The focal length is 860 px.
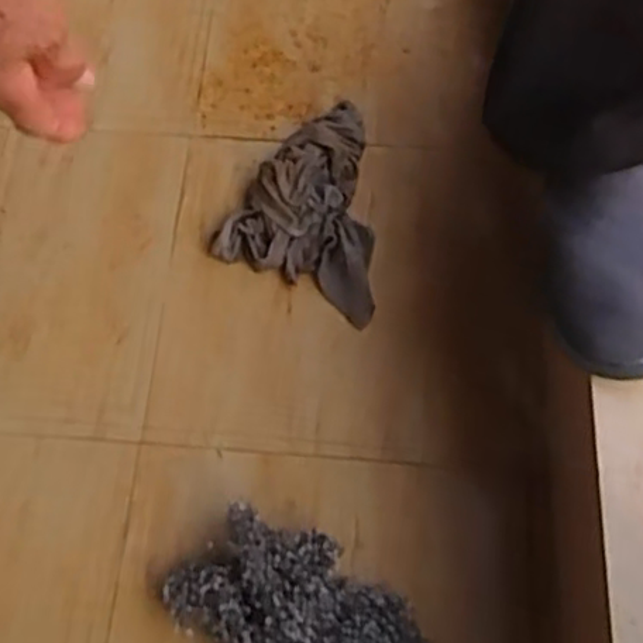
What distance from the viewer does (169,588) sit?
1.991ft

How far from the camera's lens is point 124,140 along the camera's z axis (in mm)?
797

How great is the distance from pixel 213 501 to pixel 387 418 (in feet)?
0.49

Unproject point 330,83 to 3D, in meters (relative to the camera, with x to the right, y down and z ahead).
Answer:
(0.009, -0.229, 0.818)

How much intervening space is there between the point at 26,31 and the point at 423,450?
427 millimetres

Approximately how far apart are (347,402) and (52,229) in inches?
12.02

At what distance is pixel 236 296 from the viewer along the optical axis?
72.8 centimetres

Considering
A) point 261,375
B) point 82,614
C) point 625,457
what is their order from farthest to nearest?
point 261,375 > point 82,614 > point 625,457

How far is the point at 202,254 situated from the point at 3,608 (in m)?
0.32

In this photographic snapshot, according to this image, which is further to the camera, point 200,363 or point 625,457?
point 200,363

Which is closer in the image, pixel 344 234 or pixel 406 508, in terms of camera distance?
pixel 406 508

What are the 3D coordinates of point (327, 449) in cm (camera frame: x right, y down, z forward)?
(0.5, 9.9, 67.5)

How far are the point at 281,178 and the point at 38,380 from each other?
26.2cm

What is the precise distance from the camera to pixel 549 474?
0.67 meters

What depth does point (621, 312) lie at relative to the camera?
20.18 inches

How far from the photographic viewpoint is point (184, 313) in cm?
72.2

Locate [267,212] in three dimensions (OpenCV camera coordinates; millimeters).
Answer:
(-47, -94, 733)

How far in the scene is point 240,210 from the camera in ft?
2.44

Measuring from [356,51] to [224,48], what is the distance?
13.1cm

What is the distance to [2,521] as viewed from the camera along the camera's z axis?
0.65 m

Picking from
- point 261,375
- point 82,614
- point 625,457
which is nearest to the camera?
point 625,457

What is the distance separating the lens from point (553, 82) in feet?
1.57
